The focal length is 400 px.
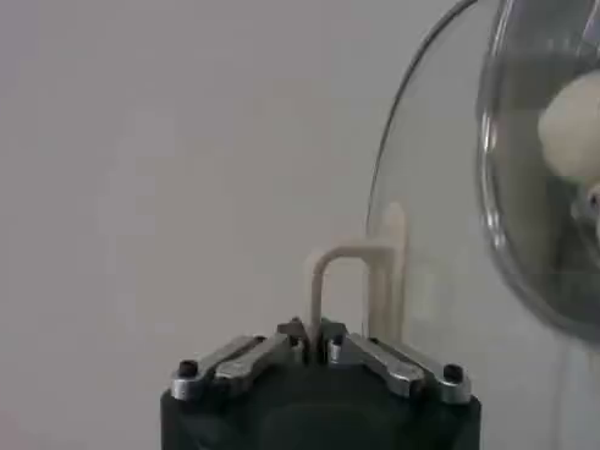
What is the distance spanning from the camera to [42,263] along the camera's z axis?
540mm

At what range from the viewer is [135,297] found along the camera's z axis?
546 mm

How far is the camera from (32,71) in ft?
1.629

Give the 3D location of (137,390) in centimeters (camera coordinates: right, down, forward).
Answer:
(-23.2, 23.7, 56.7)

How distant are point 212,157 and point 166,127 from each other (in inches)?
2.65

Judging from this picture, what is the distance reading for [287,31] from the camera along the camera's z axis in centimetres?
49.3

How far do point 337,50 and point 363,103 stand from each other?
72mm

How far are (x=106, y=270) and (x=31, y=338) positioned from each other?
0.150 meters

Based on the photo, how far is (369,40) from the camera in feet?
1.652

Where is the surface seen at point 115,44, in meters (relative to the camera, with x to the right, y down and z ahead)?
(-0.228, -0.223, 0.489)

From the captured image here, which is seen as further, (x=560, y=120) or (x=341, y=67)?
(x=341, y=67)

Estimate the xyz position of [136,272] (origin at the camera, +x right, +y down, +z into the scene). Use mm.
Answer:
(-223, 64, 541)

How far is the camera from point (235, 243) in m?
0.541

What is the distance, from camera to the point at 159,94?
0.500m

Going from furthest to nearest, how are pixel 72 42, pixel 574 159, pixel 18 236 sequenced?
pixel 18 236 → pixel 72 42 → pixel 574 159

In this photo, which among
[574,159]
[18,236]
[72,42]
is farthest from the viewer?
[18,236]

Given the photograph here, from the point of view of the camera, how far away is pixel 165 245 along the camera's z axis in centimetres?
53.4

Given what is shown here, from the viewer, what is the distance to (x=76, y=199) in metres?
0.526

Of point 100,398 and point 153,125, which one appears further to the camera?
point 100,398

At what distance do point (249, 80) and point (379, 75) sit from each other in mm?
164

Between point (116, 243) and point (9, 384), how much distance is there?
26.5 cm

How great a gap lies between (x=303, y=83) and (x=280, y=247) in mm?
214

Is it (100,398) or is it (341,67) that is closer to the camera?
(341,67)
